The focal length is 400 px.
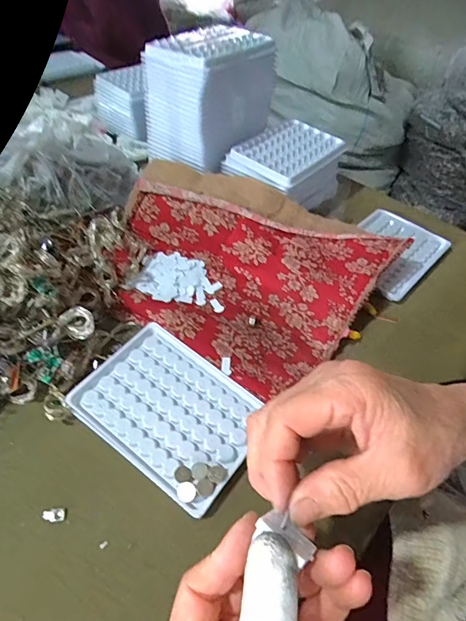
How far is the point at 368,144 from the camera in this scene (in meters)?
1.514

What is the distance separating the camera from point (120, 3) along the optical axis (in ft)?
3.240

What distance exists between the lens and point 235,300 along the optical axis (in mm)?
392

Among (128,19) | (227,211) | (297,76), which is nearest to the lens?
(227,211)

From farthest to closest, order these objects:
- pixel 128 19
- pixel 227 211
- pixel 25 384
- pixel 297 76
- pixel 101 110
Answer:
1. pixel 297 76
2. pixel 128 19
3. pixel 101 110
4. pixel 227 211
5. pixel 25 384

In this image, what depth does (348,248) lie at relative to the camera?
40.6cm

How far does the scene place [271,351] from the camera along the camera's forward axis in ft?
1.166

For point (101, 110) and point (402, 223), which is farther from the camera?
point (101, 110)

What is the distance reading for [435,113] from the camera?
1.402 meters

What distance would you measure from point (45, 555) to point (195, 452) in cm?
11.0

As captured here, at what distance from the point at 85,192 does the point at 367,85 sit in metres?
1.315

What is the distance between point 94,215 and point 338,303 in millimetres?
281

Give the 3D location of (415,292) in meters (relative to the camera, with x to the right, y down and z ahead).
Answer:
(0.192, -0.019, 0.423)

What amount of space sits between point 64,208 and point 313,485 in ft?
1.286

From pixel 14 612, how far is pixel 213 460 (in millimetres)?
141

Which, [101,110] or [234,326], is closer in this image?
[234,326]

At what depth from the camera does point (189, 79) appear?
406mm

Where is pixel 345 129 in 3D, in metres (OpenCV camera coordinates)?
(0.414, -0.665, 1.484)

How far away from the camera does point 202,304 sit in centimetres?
38.9

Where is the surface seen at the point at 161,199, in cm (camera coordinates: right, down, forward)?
(-7.8, -12.0, 43.7)

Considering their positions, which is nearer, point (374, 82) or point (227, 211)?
point (227, 211)

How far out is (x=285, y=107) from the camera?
1.482 meters

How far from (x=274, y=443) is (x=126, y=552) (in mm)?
139
